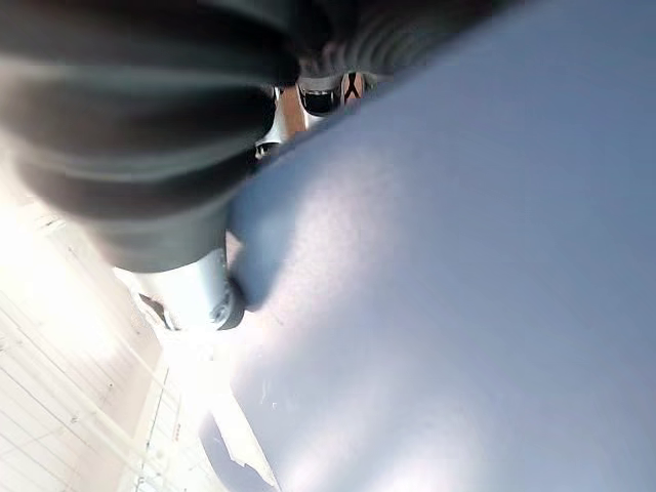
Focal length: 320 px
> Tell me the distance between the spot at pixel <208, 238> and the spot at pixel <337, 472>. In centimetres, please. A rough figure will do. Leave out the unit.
12
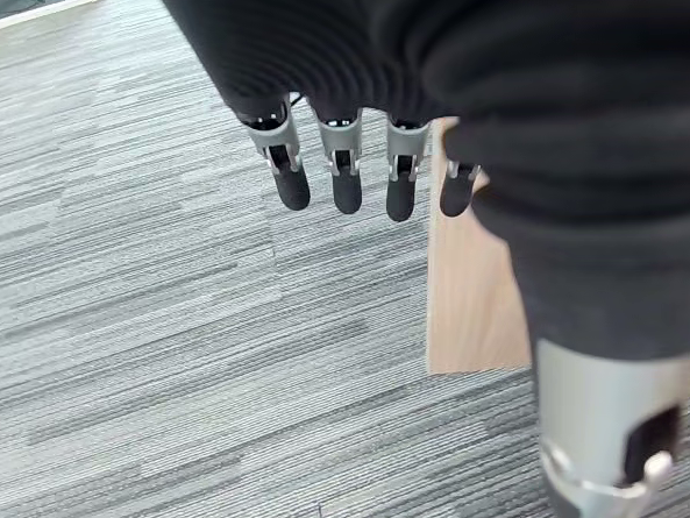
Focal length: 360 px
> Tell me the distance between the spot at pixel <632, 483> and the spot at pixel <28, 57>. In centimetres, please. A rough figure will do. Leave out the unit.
186
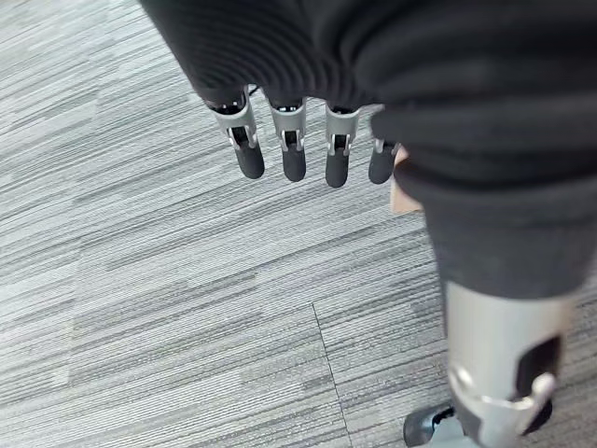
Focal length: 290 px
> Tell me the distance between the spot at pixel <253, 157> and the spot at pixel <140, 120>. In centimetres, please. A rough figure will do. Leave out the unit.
73
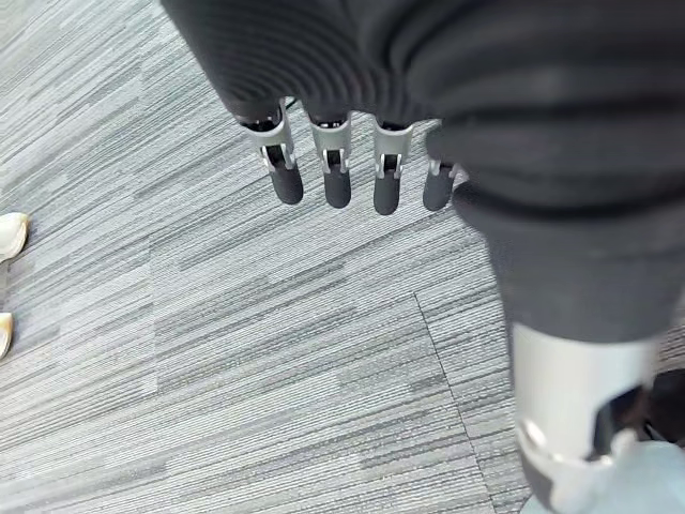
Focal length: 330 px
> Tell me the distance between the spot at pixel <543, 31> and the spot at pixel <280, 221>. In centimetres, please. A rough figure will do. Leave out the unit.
52
